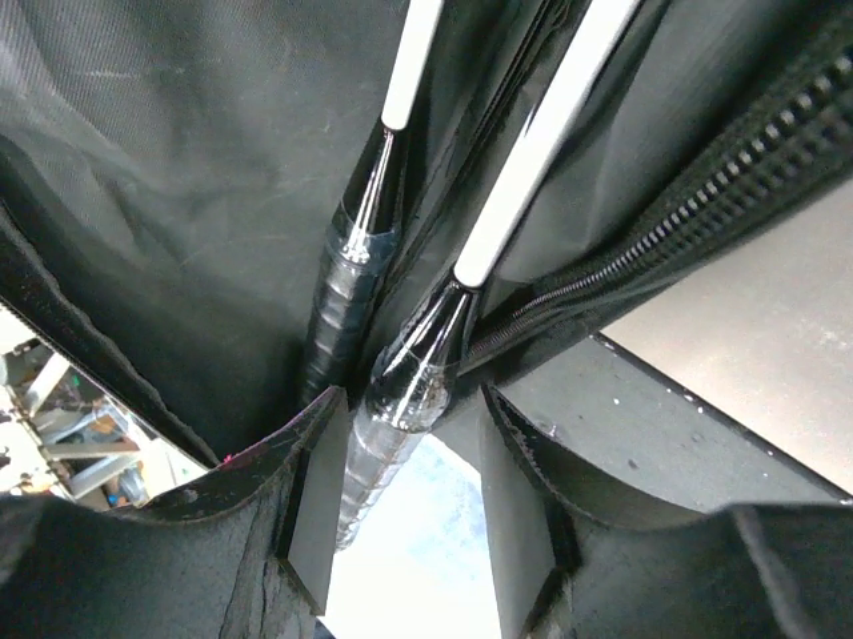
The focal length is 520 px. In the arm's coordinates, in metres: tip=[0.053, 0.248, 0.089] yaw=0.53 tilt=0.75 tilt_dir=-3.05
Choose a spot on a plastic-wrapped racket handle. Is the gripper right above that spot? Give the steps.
Plastic-wrapped racket handle: pixel (400, 385)
Going straight down, the gripper lands at: (413, 394)
Error right in the image ≈ 0.000 m
Error up in the image ≈ 0.006 m
Image right, in the arm's axes = (cos(yaw), sin(yaw)) = (cos(0.53), sin(0.53)) = (0.863, 0.506)
Image up, in the arm's axes = (-sin(yaw), cos(yaw)) = (-0.506, 0.863)
Move = error right · image right + error up · image up = 0.000 · (0.863, 0.506) + 0.006 · (-0.506, 0.863) = (-0.003, 0.005) m
Target = tip + move = (0.053, 0.248) + (-0.003, 0.005) = (0.050, 0.253) m
Length of the move = √((-0.003)² + 0.005²) = 0.006 m
Lined up (within 0.02 m)? 0.006 < 0.02, so yes
